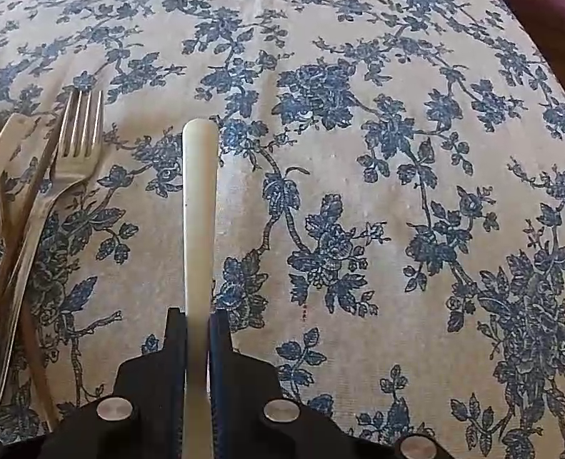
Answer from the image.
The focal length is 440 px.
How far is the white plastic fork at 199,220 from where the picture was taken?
13.7 centimeters
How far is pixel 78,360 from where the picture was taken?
15.4 centimeters
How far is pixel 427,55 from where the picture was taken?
28.3 centimeters
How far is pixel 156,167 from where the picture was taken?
21.3 centimeters
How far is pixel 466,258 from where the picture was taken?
19.2 centimeters
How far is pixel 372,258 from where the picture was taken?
18.9 centimeters
